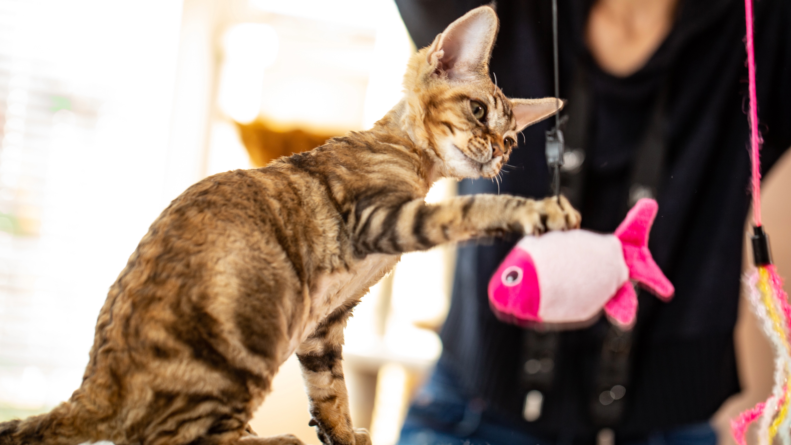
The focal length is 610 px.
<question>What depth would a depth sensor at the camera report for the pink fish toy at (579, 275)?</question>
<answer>37.2 cm</answer>
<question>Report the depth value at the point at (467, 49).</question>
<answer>45.3 cm</answer>
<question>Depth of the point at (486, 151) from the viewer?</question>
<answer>43.4 cm</answer>
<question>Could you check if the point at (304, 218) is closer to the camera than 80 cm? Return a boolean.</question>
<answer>True</answer>
